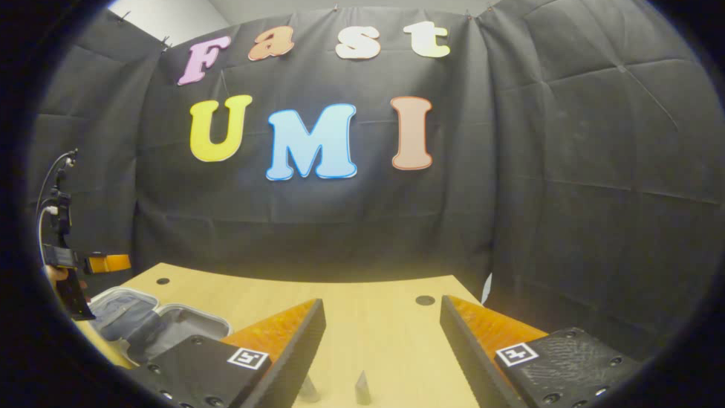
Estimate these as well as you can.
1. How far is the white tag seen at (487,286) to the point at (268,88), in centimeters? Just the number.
118.4
